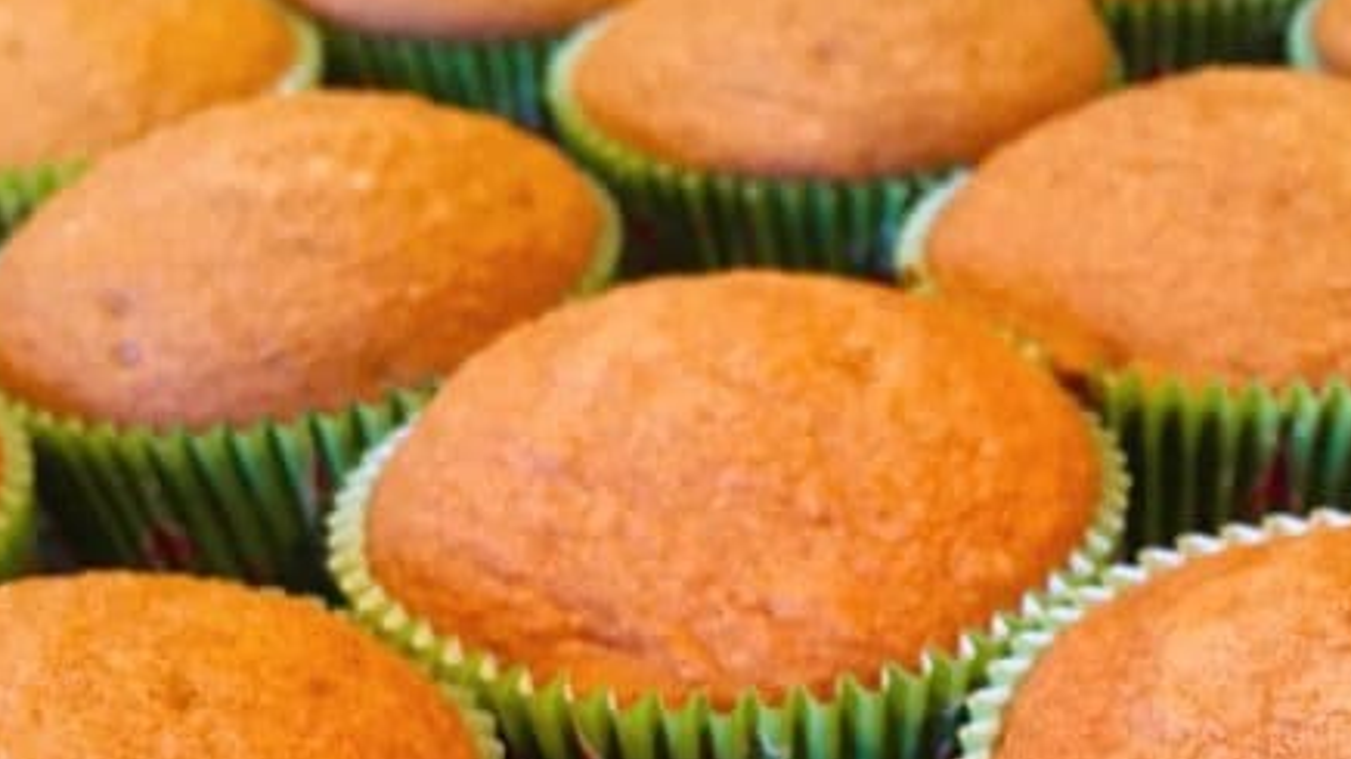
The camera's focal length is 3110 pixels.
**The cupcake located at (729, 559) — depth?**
25.4 centimetres.

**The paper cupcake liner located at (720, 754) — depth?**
25.4 centimetres.

